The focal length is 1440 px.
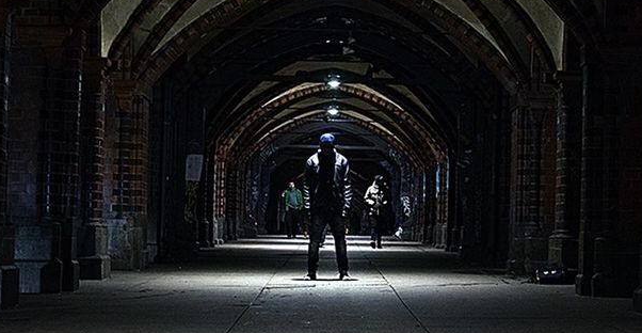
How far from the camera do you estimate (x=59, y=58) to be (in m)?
17.2

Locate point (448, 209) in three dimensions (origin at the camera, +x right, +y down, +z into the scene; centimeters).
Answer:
(331, 112, 3734)

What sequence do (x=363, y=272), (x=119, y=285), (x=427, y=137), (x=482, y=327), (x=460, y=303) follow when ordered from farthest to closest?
(x=427, y=137) > (x=363, y=272) > (x=119, y=285) > (x=460, y=303) > (x=482, y=327)

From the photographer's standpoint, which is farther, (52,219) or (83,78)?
(83,78)

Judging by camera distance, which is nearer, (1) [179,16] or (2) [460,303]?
(2) [460,303]

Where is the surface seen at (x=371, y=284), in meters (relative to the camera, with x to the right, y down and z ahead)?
(0.66, 1.53, 18.68)

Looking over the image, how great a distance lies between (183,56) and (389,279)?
9.46 metres

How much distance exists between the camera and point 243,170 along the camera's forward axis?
54.9 meters

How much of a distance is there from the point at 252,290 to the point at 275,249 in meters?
19.5

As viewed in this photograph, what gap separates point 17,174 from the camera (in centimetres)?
1684

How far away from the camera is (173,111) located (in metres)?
27.9

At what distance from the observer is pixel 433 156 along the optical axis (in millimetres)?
47501

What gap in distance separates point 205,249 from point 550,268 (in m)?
16.7

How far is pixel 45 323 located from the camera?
12.1 m

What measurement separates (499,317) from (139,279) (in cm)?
809

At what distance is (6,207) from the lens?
1487 cm

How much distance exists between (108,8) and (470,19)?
6868 mm

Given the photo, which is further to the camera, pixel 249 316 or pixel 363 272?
pixel 363 272

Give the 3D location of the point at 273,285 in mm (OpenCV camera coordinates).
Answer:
(-597, 1498, 18152)

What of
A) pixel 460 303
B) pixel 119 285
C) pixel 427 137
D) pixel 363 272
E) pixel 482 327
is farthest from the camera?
pixel 427 137

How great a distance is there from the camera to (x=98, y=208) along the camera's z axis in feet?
70.1

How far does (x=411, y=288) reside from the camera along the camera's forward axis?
700 inches

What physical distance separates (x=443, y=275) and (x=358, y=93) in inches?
903
